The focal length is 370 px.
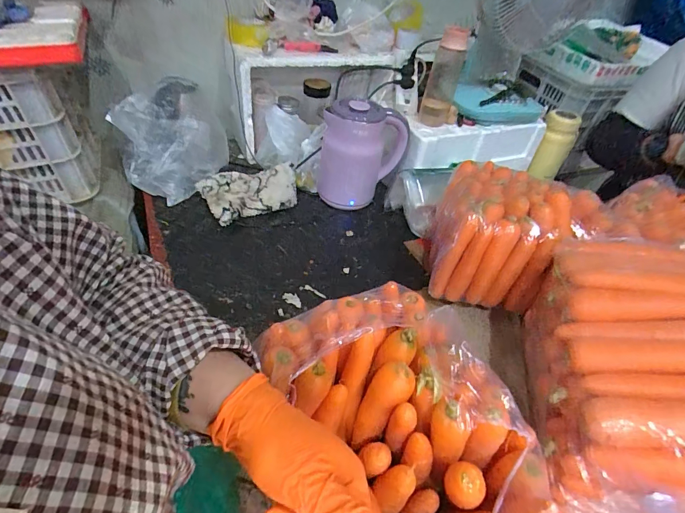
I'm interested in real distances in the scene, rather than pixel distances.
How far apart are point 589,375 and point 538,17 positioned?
901 mm

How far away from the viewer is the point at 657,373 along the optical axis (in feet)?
1.25

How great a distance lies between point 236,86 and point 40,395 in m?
0.96

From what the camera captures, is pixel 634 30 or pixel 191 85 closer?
pixel 191 85

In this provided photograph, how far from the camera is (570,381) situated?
0.41 meters

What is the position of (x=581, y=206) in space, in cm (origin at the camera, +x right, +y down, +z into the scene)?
(43.5, -9.0, 67.4)

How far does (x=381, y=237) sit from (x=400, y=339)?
1.668ft

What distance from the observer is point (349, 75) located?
1.07m

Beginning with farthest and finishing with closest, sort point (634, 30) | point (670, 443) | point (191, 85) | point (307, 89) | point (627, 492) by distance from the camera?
point (634, 30) → point (307, 89) → point (191, 85) → point (627, 492) → point (670, 443)

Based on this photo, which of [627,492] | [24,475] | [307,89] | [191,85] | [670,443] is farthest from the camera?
[307,89]

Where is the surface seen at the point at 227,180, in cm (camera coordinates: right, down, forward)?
(-28.0, -18.6, 89.7)

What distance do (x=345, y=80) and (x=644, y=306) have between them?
0.96 m

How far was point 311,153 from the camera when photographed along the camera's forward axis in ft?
3.27

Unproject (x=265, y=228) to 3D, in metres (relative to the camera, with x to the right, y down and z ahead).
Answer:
(-0.181, -0.065, 0.869)

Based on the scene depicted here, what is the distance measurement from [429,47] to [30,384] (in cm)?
110.8

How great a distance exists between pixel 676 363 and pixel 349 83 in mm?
1016

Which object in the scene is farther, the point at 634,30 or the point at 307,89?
the point at 634,30

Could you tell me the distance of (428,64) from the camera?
1015mm

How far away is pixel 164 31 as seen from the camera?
93.7cm

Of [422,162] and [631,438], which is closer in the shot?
[631,438]

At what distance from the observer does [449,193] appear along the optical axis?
0.79 metres

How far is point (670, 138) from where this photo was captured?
88.2 cm

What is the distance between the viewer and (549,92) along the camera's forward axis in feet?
3.74
